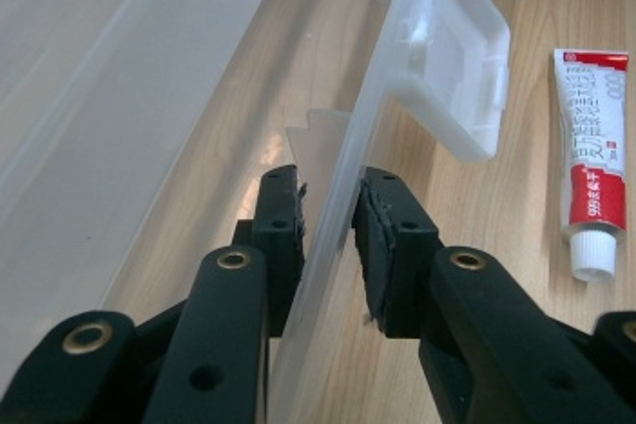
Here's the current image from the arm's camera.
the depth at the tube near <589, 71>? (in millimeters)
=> Roughly 194 mm.
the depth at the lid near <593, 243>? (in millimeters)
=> Roughly 150 mm.
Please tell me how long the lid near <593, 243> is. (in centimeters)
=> I'd say 2.0 cm.
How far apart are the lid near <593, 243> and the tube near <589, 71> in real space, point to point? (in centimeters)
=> 9.8 cm
